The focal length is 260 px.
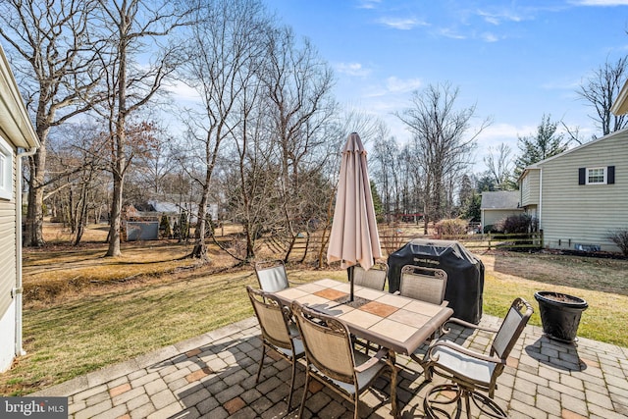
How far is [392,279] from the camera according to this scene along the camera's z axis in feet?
16.4

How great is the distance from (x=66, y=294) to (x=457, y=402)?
8806 millimetres

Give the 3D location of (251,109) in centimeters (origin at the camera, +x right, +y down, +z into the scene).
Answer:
(-235, -377, 980)

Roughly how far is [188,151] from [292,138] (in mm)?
4777

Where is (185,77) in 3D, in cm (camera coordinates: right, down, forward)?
(-495, -512, 1006)

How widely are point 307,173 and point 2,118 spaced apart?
949 centimetres

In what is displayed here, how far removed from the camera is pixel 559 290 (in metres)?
6.38

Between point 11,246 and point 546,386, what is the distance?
7187 mm

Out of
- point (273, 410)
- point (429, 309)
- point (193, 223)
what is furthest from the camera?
point (193, 223)

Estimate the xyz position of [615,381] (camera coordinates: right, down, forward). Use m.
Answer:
(3.38, 1.93, 2.92)

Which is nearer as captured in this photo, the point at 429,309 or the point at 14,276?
the point at 429,309

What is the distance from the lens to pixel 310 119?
13.8m

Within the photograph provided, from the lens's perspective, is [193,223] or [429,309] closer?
[429,309]

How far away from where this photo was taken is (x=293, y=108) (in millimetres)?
13781

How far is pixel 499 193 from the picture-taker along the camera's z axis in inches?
843

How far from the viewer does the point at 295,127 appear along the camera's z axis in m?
13.4

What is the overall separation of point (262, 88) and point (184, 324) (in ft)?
30.5

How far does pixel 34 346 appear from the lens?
390cm

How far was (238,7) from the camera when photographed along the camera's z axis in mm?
9383

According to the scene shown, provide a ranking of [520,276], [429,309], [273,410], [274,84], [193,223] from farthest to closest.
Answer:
[193,223]
[274,84]
[520,276]
[429,309]
[273,410]

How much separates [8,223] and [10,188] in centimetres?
51

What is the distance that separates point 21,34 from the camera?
31.6 ft

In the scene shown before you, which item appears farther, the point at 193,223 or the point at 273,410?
the point at 193,223
